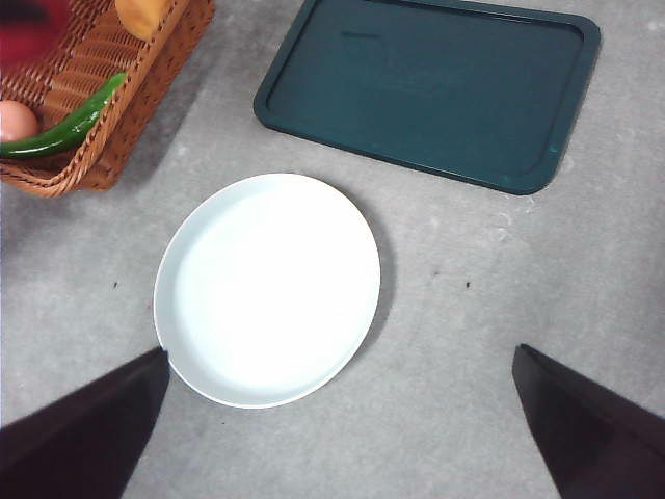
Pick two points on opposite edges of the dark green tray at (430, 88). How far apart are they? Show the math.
True size ≈ 27.7 cm
Opposite edges: (284, 38), (579, 113)
Size in pixels = √((579 − 284)² + (113 − 38)²) = 304 px
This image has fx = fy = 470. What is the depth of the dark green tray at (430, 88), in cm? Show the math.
Depth = focal length × true size ÷ size in pixels = 470 × 27.7 ÷ 304 = 42.8 cm
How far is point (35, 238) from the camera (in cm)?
46.3
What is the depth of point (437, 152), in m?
0.383
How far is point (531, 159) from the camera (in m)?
0.361
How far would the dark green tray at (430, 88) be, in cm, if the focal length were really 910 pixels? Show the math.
Depth = focal length × true size ÷ size in pixels = 910 × 27.7 ÷ 304 = 82.9 cm
